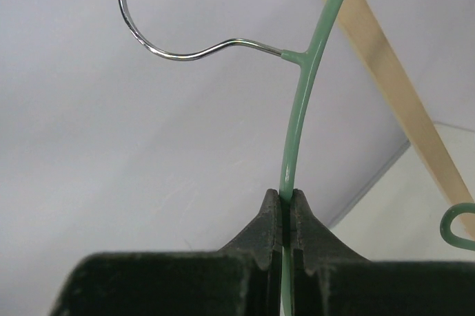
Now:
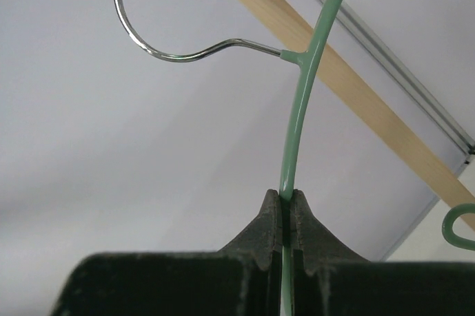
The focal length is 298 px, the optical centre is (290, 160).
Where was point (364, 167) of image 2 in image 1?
[320, 136]
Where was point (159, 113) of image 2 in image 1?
[99, 50]
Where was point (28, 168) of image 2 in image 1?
out of view
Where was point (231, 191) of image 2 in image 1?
[182, 149]
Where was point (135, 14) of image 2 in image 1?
out of view
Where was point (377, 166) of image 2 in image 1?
[333, 136]
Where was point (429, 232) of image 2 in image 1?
[375, 201]
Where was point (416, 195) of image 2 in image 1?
[364, 167]
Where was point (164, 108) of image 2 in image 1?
[106, 44]
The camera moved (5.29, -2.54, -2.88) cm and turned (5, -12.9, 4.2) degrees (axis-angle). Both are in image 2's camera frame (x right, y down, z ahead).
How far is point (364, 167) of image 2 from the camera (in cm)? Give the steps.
In image 1: (320, 136)
Lens distortion: small
Without the rotation = (320, 136) rotated by (-5, 12.9, -4.2) degrees = (389, 157)
Shift in x = 389 - 364 = 25 px
Pixels from centre = 389 - 290 = 99 px
Depth = (focal length × move right - pixels from centre × move ahead) / shift = (298 × 5.29 - 99 × (-2.88)) / 25 = (1576.42 - (-285.12)) / 25 = 1861.54 / 25 = 74.5 cm
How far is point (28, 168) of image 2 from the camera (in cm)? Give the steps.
In image 1: out of view, so can't triangulate
Estimated depth ≈ 59.1 cm
